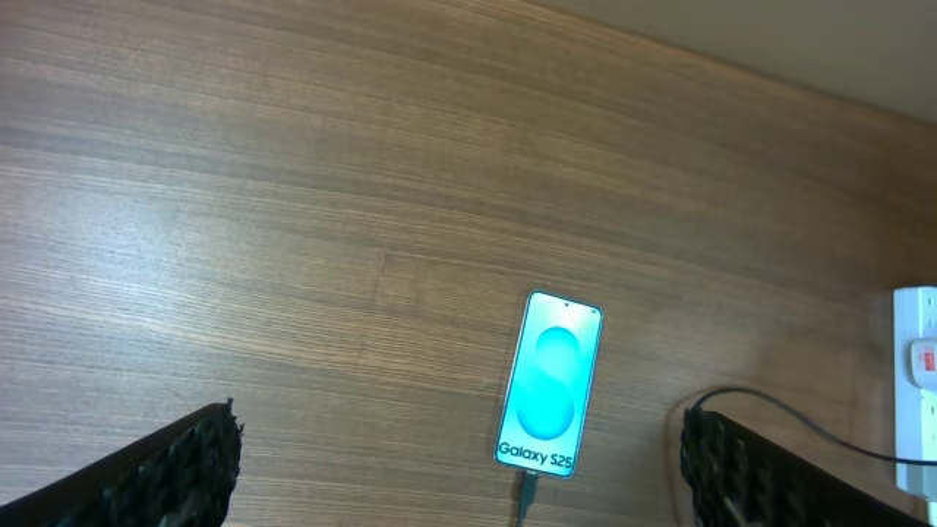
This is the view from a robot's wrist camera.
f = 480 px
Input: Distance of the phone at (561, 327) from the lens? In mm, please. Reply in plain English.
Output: Measured from the camera, the phone at (561, 327) is 415 millimeters away.
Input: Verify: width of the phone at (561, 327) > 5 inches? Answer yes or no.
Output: no
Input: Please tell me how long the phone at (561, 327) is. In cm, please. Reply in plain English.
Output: The actual length of the phone at (561, 327) is close to 14.6 centimeters.
